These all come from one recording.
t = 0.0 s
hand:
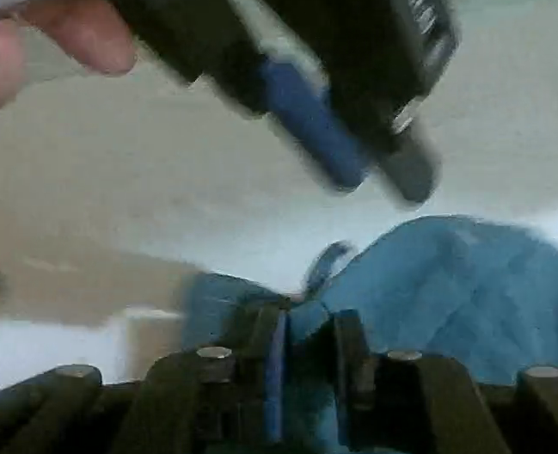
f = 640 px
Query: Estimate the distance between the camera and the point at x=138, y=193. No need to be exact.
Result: Approximately 36cm.
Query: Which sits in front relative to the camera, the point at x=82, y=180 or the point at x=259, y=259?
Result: The closer one is the point at x=259, y=259.
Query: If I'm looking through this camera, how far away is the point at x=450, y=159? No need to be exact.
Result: Looks like 37cm.
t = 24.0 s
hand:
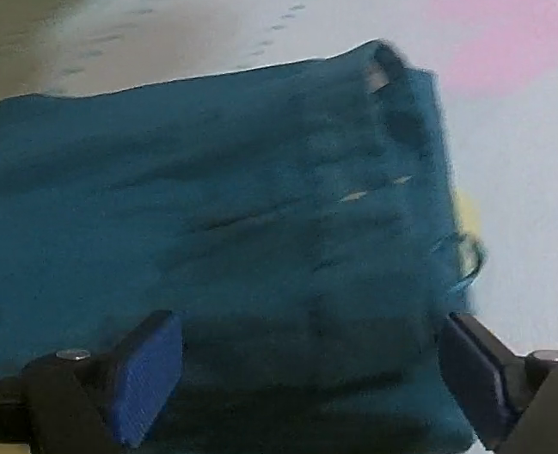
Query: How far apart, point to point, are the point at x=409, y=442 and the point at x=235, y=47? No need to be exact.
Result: Just about 28cm.
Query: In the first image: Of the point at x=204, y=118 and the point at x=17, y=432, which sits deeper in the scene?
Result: That's the point at x=204, y=118.
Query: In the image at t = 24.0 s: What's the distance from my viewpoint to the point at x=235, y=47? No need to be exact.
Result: 39cm or so.
